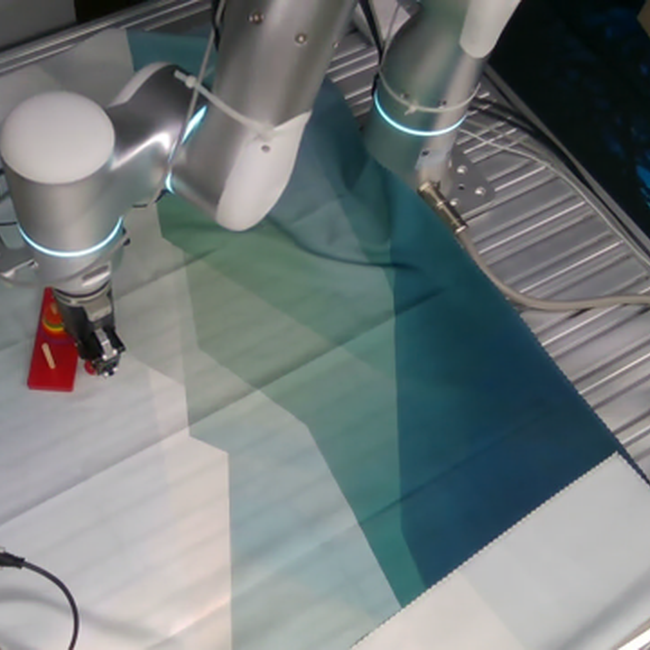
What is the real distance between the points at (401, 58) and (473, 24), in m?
0.116
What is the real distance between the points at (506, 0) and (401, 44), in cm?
13.7
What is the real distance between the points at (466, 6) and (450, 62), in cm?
9.2
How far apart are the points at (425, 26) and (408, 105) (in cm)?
11.5
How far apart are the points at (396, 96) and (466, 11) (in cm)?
16.9
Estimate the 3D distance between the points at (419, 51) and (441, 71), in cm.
3.5
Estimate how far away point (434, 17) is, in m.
0.939
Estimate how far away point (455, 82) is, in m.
1.009
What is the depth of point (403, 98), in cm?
104.9
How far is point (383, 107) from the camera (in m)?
1.090
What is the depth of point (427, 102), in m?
1.038
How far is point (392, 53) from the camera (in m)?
1.030
